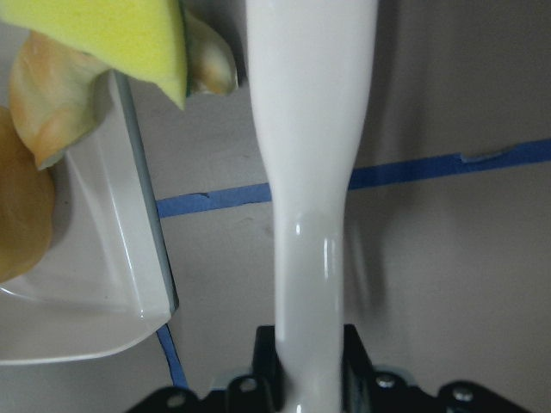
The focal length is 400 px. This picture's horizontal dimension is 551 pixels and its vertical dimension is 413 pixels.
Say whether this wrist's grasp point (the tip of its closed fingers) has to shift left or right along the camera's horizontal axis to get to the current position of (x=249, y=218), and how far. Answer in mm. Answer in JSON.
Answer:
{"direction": "left", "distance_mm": 27}

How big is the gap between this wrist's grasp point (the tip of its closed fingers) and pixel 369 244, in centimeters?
6.3

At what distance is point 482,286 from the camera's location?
19.1 centimetres

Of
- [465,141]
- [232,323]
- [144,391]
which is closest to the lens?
[465,141]

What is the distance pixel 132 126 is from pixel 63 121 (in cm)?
3.0

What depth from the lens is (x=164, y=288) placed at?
0.736ft

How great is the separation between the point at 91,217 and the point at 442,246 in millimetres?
183

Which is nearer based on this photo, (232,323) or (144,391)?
(232,323)

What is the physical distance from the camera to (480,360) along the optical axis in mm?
204

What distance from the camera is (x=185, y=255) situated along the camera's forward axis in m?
0.216

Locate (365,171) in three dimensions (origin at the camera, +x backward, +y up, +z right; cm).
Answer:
(-18.4, 1.5, 3.9)

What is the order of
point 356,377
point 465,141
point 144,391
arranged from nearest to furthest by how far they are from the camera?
point 356,377, point 465,141, point 144,391

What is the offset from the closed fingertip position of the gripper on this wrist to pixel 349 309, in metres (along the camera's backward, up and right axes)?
(-0.050, 0.004, 0.026)

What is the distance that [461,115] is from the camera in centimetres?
16.7

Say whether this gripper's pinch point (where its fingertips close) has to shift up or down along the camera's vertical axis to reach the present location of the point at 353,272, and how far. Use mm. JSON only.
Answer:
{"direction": "up", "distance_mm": 25}

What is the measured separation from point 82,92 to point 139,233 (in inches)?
3.03

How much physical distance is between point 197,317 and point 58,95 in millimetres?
135

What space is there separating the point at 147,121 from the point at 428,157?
0.435 feet

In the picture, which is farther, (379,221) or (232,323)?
(232,323)

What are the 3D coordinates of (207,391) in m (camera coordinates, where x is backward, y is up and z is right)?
(-0.246, -0.116, -0.046)

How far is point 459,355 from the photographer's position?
20.6 centimetres

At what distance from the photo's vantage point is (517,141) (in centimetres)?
16.6

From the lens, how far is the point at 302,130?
0.447ft

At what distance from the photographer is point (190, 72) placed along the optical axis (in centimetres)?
16.6

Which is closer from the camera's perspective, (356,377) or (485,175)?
(356,377)

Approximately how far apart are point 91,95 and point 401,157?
0.477 ft

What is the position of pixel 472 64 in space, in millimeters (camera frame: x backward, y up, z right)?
(-159, 56, 77)
